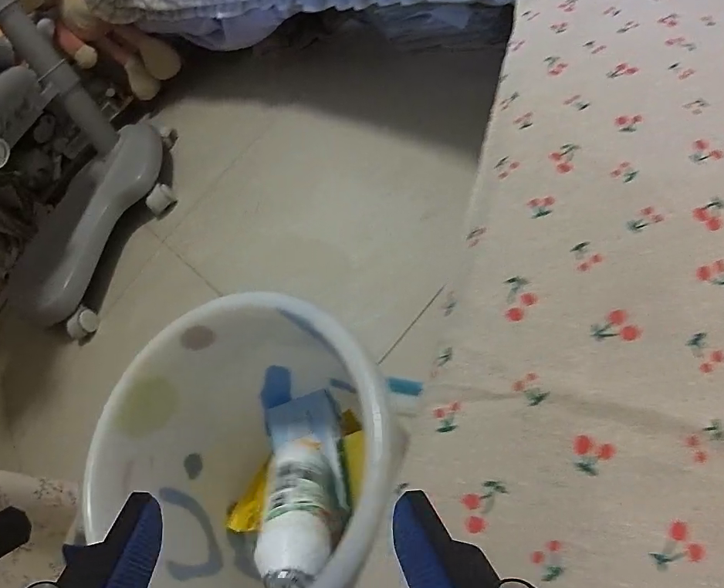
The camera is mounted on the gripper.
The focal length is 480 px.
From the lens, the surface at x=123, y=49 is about 118.1 cm away.
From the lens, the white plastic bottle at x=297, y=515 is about 24.3 cm away.
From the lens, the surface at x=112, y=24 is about 108.2 cm away.
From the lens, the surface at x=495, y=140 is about 23.3 cm away.
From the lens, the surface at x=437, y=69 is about 81.9 cm away.
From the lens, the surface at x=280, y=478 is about 26.5 cm away.
